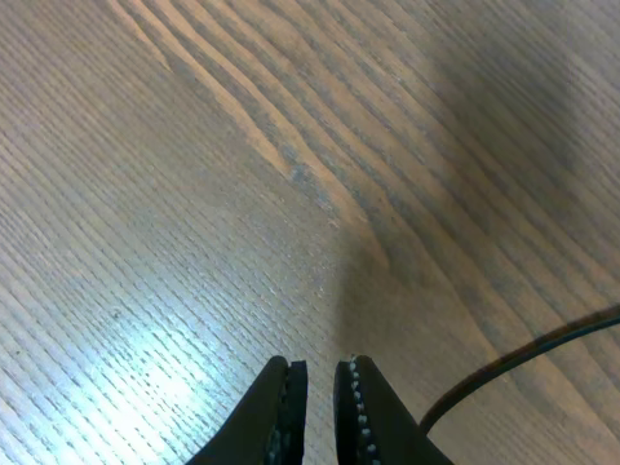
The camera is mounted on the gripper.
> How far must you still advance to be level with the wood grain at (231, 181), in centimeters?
Around 11.0 centimeters forward.
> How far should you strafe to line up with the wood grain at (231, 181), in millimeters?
From here, 40 millimeters left.
